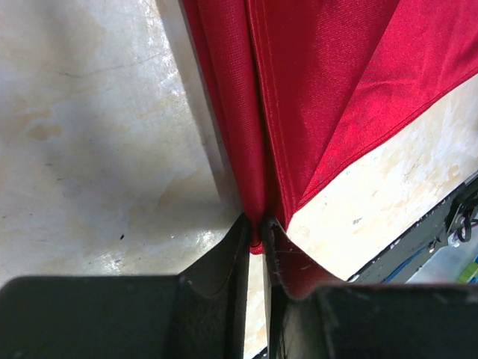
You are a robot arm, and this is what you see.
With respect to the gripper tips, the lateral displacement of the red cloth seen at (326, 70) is 0.029 m right.
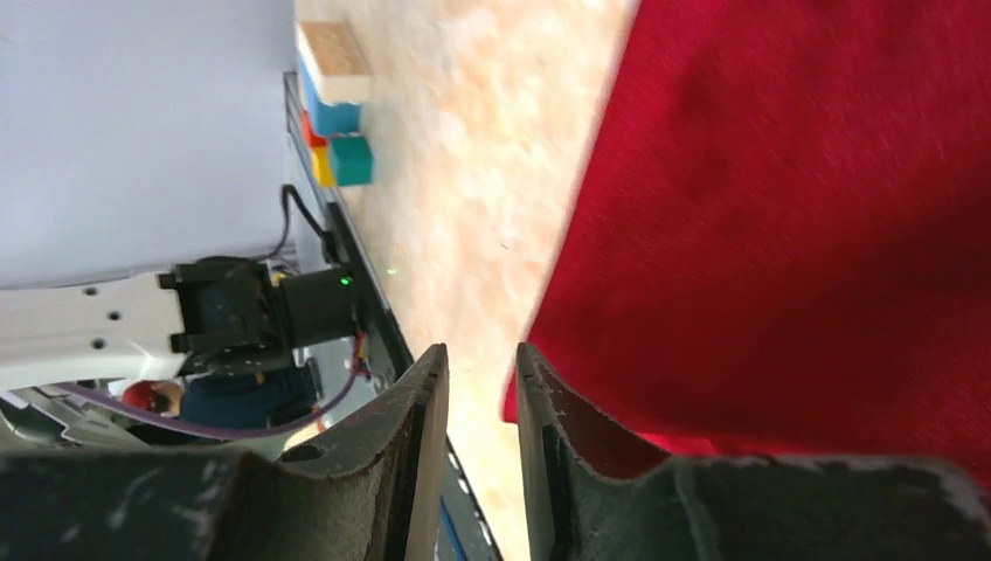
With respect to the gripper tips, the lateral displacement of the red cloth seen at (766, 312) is 0.060 m right.
